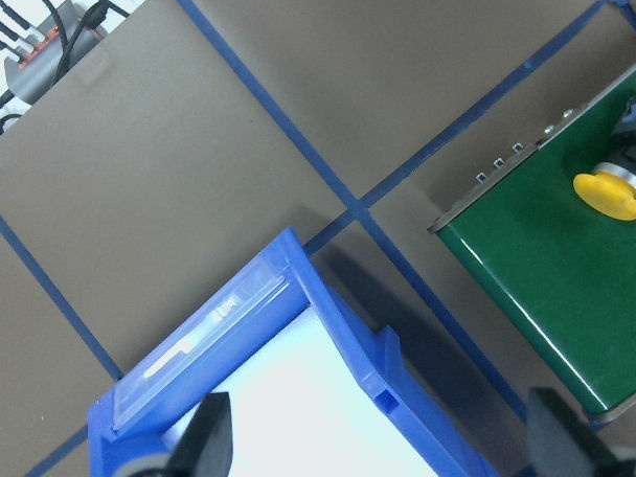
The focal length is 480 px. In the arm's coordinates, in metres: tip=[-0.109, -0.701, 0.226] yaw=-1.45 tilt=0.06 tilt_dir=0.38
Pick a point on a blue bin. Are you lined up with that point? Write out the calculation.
Blue bin: at (273, 301)
Where the gripper would land: (358, 288)
Gap right in the image ~ -0.062 m
Gap up in the image ~ -0.003 m
Image right, in the arm's axes = (cos(yaw), sin(yaw)) = (cos(-1.45), sin(-1.45)) = (0.121, -0.993)
Image up, in the arm's axes = (-sin(yaw), cos(yaw)) = (0.993, 0.121)
Move = gap right * image right + gap up * image up = -0.062 * (0.121, -0.993) + (-0.003) * (0.993, 0.121) = (-0.010, 0.061) m
Goal = tip + move = (-0.109, -0.701) + (-0.010, 0.061) = (-0.119, -0.640) m
Distance to move = sqrt((-0.010)**2 + 0.061**2) = 0.062 m
Lined up (within 0.02 m)? 0.062 >= 0.02, so no
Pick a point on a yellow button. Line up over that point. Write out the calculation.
Yellow button: at (605, 191)
Where the gripper would land: (358, 288)
Gap right in the image ~ 0.152 m
Gap up in the image ~ 0.071 m
Image right, in the arm's axes = (cos(yaw), sin(yaw)) = (cos(-1.45), sin(-1.45)) = (0.121, -0.993)
Image up, in the arm's axes = (-sin(yaw), cos(yaw)) = (0.993, 0.121)
Move = gap right * image right + gap up * image up = 0.152 * (0.121, -0.993) + 0.071 * (0.993, 0.121) = (0.089, -0.142) m
Goal = tip + move = (-0.109, -0.701) + (0.089, -0.142) = (-0.020, -0.843) m
Distance to move = sqrt(0.089**2 + (-0.142)**2) = 0.168 m
Lined up already (within 0.02 m)? 0.168 >= 0.02, so no
